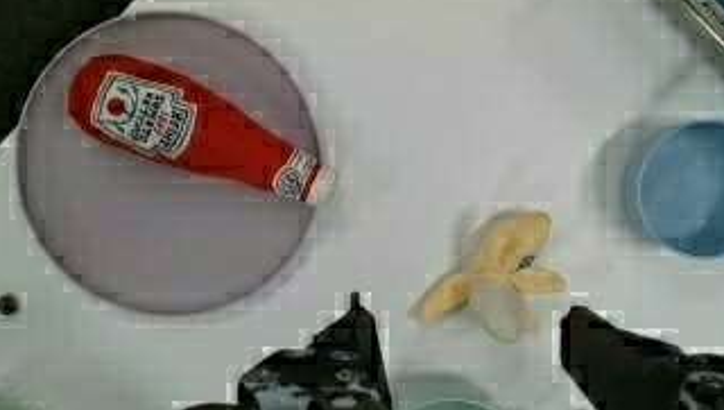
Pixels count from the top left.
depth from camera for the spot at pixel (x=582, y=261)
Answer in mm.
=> ~591 mm
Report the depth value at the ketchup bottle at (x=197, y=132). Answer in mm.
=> ~523 mm
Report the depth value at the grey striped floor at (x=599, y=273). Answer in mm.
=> not in this picture
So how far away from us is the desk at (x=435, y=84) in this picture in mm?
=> ~586 mm
